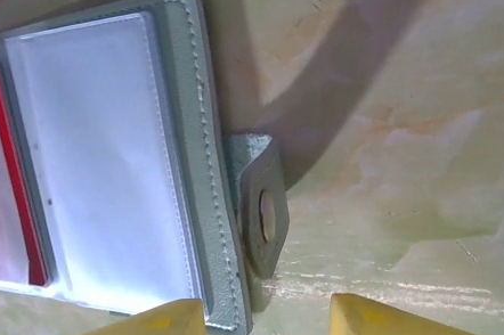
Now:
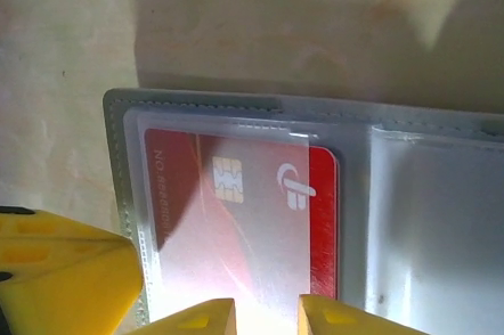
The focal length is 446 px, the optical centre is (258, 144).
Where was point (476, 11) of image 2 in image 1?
out of view
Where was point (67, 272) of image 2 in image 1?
out of view
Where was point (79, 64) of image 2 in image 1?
out of view
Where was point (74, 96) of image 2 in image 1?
out of view
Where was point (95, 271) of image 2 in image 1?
out of view
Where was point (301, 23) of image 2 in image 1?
out of view
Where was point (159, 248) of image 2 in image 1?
out of view
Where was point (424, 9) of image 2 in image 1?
out of view
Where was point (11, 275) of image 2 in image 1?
out of view
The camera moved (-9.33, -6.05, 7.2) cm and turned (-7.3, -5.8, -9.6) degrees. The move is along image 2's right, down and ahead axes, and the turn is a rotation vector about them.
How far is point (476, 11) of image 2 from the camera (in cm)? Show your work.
Same point in image 1: out of view, so can't triangulate
Depth ≈ 7.7 cm
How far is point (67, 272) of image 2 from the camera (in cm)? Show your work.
Same point in image 1: out of view, so can't triangulate
Depth ≈ 10.3 cm
